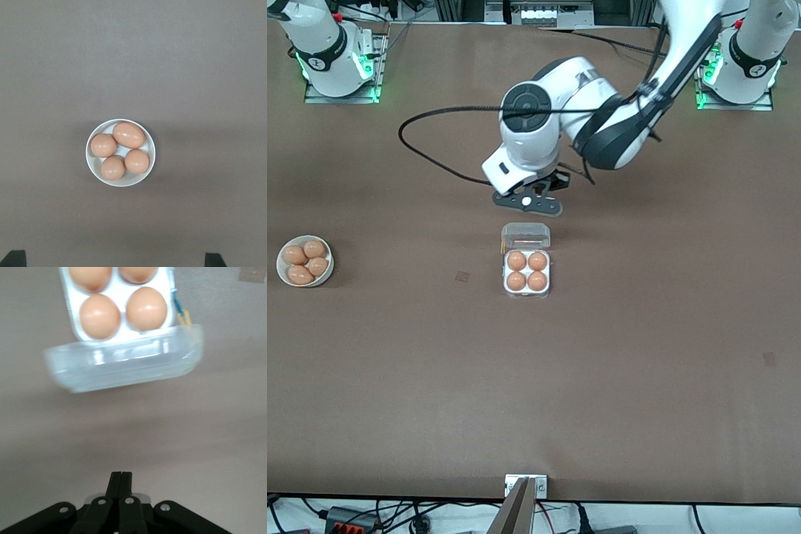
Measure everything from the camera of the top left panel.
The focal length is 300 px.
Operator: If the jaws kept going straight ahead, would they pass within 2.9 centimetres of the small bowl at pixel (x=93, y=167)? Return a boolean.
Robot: False
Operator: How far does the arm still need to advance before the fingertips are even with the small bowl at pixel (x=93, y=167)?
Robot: ~14.4 inches.
